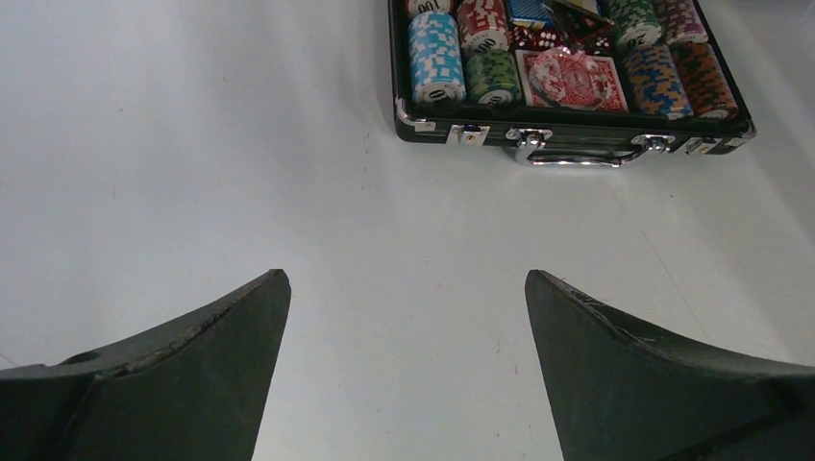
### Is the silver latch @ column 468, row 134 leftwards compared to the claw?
Nope

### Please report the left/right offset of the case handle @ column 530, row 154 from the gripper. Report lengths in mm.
Right 98mm

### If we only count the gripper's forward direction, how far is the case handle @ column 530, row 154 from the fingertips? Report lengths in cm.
17.1cm

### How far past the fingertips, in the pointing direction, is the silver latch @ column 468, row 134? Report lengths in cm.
16.0cm

